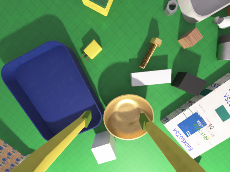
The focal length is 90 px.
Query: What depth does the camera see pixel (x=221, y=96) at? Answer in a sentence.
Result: It's 24.0 cm away.
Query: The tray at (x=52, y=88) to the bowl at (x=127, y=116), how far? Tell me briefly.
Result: Close to 24.6 cm.
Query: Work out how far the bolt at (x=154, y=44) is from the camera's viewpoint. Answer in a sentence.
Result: I'd say 21.8 cm.
